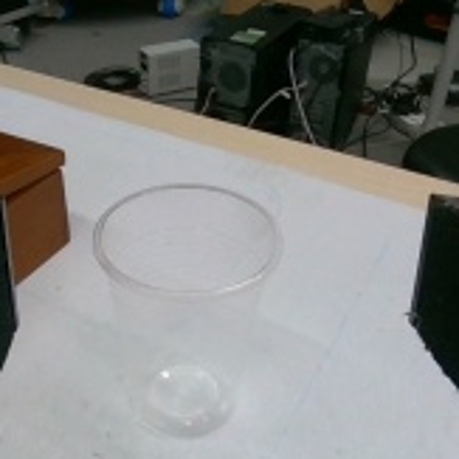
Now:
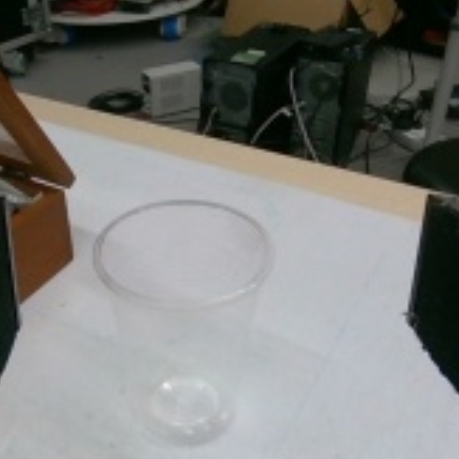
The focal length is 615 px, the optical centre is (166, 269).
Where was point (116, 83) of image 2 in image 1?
[113, 60]
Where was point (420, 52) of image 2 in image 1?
[422, 36]
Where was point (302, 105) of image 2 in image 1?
[301, 87]
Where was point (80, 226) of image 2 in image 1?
[78, 209]
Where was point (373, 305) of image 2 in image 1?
[376, 295]
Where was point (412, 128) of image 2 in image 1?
[411, 113]
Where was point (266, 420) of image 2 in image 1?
[266, 412]
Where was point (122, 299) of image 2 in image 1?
[123, 288]
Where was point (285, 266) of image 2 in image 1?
[287, 253]
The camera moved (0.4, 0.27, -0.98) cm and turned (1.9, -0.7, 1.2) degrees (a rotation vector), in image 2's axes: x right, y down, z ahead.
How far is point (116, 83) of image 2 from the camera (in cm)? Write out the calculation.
In image 1: (113, 60)
Lens distortion: small
Without the rotation = (113, 60) rotated by (-1.9, 0.7, -1.2) degrees = (117, 84)
Parallax in x = 117 − 116 = 1 px, too small to triangulate
Depth by eye ≈ 248.5 cm
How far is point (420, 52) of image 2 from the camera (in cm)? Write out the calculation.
In image 1: (422, 36)
Lens distortion: small
Without the rotation = (422, 36) rotated by (-1.9, 0.7, -1.2) degrees = (423, 53)
Parallax in x = 423 − 420 = 3 px, too small to triangulate
Depth by eye ≈ 265.1 cm
